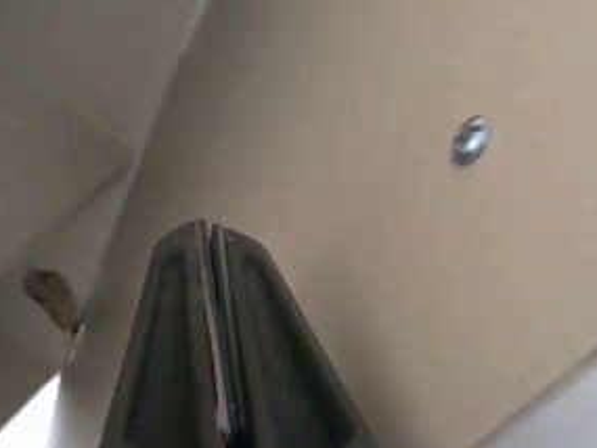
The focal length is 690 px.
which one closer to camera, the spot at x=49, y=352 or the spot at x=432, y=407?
spot at x=432, y=407
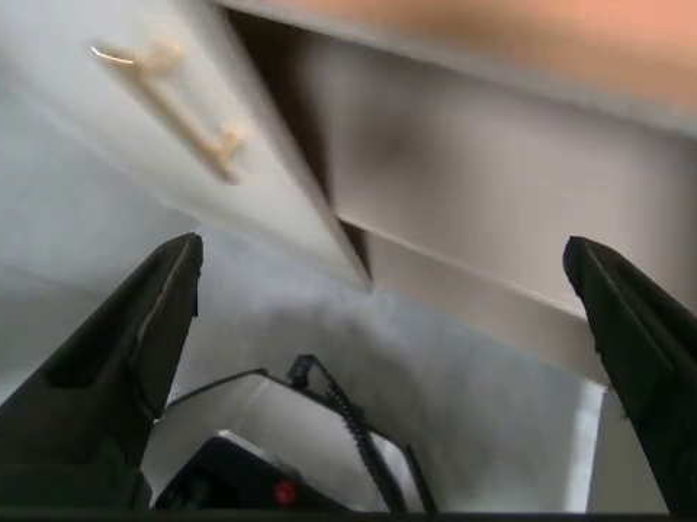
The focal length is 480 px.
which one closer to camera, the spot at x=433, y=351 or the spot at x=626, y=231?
spot at x=626, y=231
